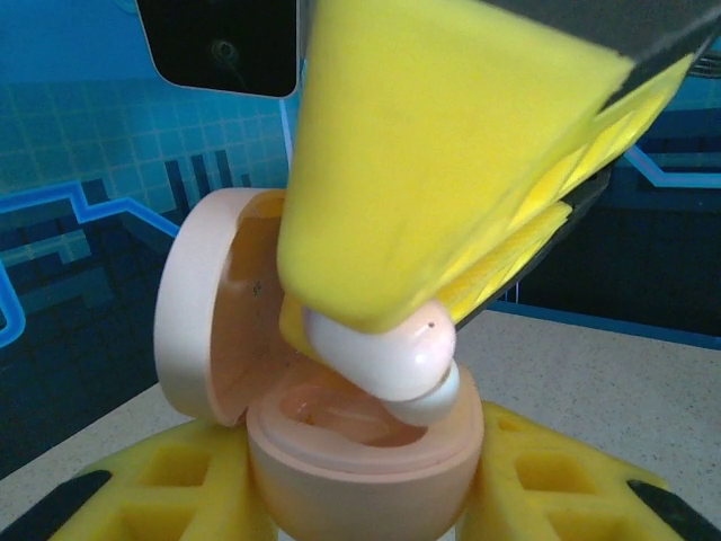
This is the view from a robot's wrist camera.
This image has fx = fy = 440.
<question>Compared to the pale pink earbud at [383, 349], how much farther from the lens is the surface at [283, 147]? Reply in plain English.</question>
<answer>The surface at [283, 147] is 726 millimetres farther back.</answer>
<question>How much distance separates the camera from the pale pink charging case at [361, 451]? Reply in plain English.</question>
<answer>57 millimetres.</answer>
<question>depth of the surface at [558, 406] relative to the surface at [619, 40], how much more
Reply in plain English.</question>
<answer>455 millimetres more distance.</answer>
